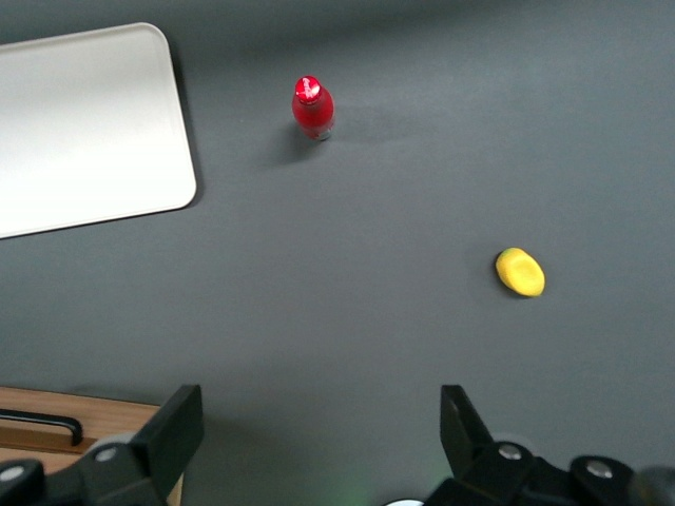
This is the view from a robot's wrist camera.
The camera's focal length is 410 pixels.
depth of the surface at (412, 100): 619 millimetres.
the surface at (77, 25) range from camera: 599 millimetres.
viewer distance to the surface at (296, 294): 644 millimetres.
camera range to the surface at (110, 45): 601 millimetres.
